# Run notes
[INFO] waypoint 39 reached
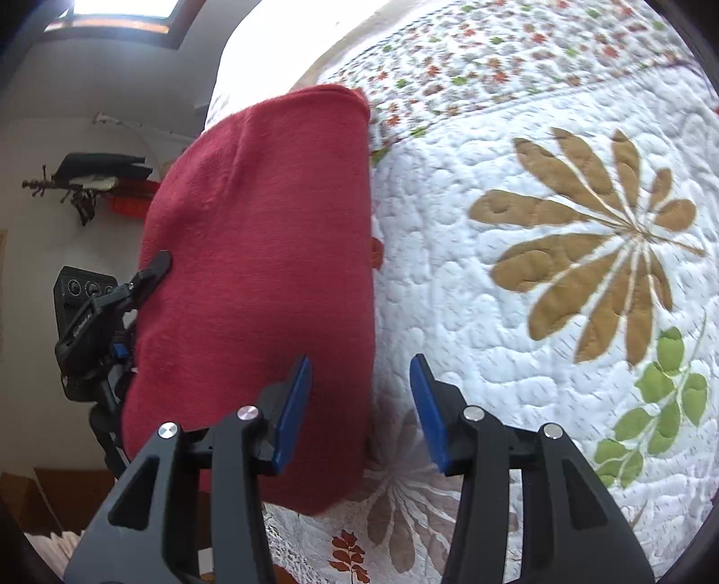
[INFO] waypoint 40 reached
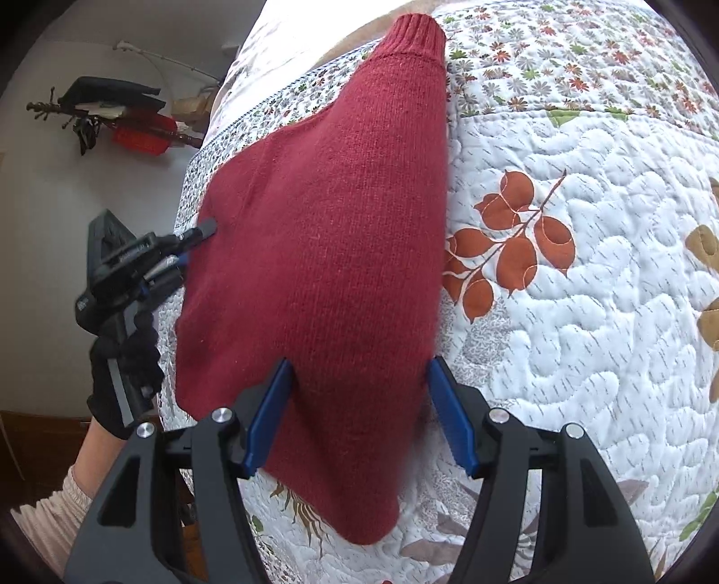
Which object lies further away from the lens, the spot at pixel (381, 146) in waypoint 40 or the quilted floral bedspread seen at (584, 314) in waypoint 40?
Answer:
The spot at pixel (381, 146) in waypoint 40.
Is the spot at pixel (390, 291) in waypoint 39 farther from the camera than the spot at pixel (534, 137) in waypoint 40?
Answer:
Yes.
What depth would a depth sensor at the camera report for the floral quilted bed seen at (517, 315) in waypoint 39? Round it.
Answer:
Approx. 5 inches.
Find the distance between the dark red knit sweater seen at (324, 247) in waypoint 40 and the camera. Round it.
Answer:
Approx. 5 inches.
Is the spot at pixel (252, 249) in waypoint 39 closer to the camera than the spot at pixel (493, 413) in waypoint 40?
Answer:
No.
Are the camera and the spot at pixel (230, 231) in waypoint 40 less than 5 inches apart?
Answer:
No.
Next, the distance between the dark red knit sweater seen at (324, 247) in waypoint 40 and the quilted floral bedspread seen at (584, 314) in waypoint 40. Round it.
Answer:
Approx. 5 inches.
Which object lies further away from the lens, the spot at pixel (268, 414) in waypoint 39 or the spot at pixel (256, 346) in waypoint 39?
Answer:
The spot at pixel (256, 346) in waypoint 39.
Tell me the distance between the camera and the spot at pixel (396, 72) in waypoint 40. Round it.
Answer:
Approx. 5 inches.
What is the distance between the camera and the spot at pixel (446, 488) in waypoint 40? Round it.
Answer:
Approx. 5 inches.
